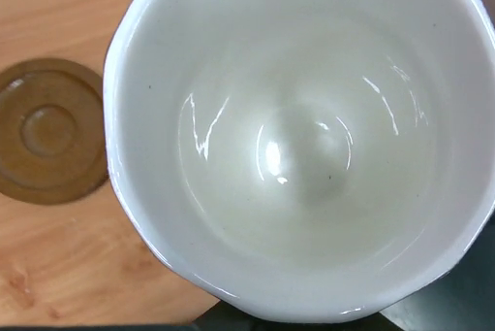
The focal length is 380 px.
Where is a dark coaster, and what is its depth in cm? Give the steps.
Pixel: (46, 132)
Endpoints: (46, 59), (46, 204)
Apparent size = 204 - 59 = 145 px
Actual size ~ 10.9 cm
Distance from the camera = focal length * actual size / apparent size = 380 * 10.9 / 145 = 28.6 cm
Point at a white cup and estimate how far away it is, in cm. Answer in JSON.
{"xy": [308, 134], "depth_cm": 11.7}
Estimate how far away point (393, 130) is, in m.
0.108
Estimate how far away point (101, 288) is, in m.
0.275
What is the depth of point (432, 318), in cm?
28.9
